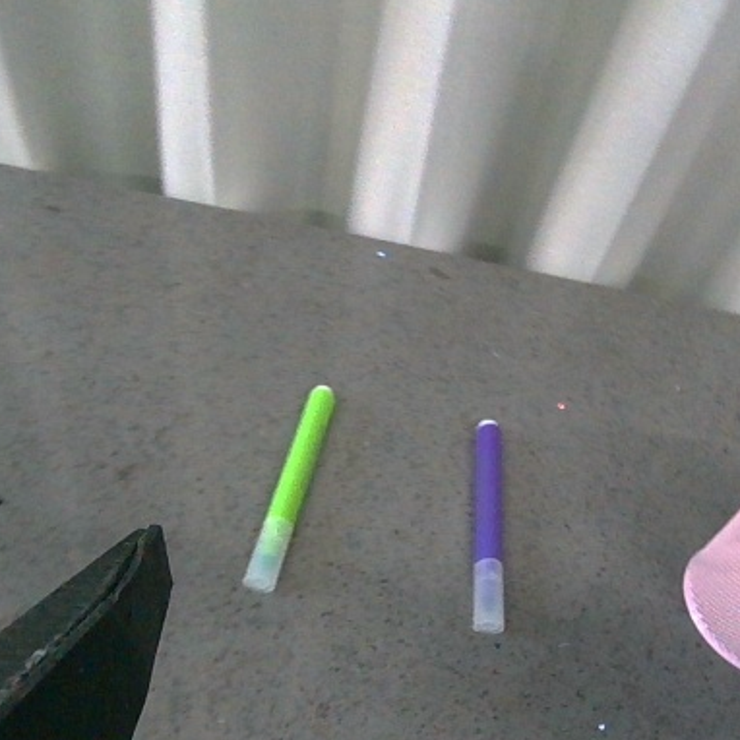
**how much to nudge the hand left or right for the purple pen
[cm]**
3.7 cm to the right.

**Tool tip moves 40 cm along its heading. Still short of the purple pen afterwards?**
Nope.

